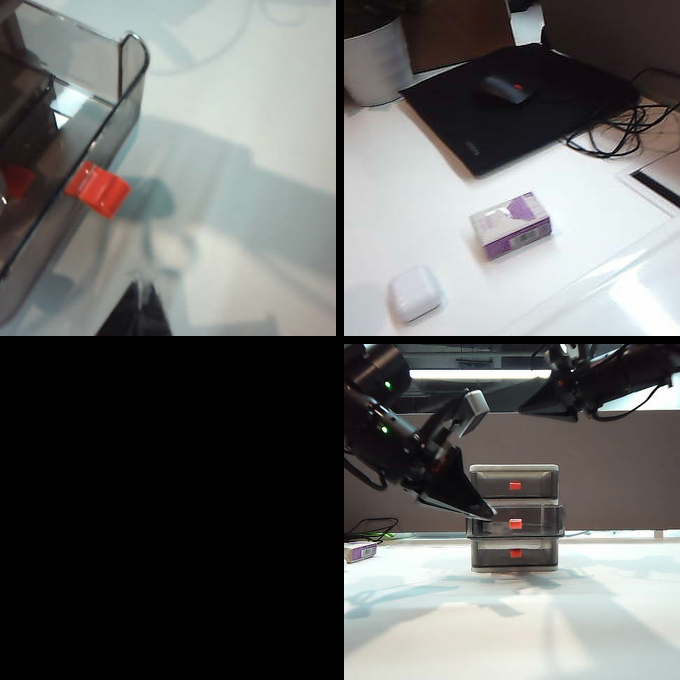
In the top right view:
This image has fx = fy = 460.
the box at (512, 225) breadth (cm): 7.5
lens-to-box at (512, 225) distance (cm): 47.3
